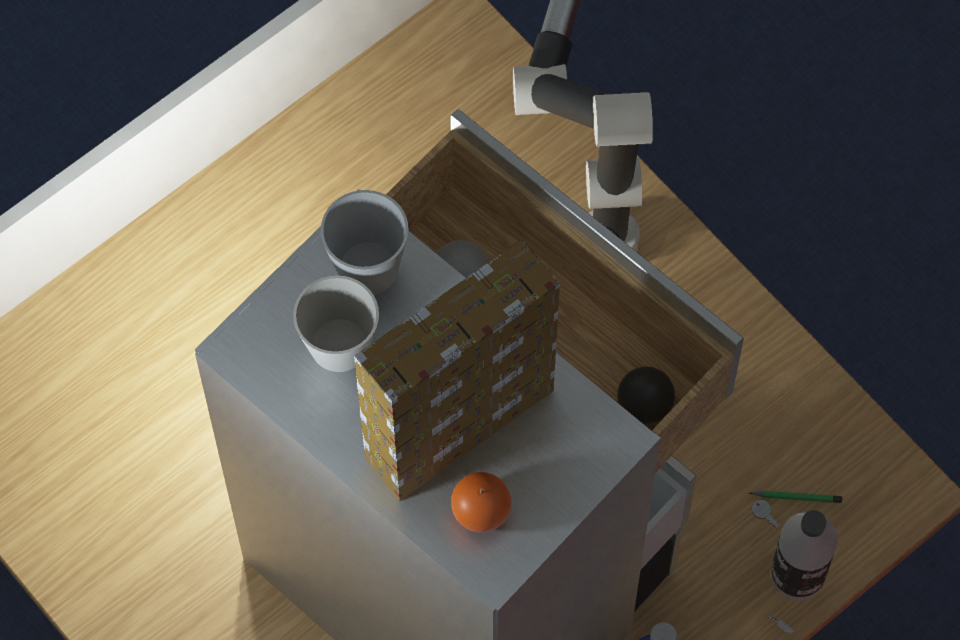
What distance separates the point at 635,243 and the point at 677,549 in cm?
45.3

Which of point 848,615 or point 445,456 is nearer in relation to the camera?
point 445,456

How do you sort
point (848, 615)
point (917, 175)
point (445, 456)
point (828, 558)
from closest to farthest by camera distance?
point (445, 456), point (828, 558), point (848, 615), point (917, 175)

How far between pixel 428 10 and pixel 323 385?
1.077 m

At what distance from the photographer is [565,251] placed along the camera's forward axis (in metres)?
3.233

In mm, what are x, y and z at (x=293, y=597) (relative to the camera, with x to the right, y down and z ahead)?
(-234, 348, 3647)

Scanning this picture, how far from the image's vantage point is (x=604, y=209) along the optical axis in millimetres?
3733

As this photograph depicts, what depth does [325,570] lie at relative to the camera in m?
3.398

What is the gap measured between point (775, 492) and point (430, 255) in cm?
79.3

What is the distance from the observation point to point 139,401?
3.785 metres

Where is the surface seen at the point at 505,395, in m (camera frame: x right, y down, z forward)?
(0.026, 0.077, 2.968)

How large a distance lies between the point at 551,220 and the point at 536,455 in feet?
0.978

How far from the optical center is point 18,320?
383.1 cm

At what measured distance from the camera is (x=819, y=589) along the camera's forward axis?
144.41 inches

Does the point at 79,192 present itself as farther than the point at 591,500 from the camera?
Yes

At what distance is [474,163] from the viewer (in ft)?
10.617

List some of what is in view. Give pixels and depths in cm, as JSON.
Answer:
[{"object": "bottle", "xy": [803, 555], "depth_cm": 353.9}, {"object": "cup", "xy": [365, 237], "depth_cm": 311.9}]

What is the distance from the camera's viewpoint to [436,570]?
9.886ft
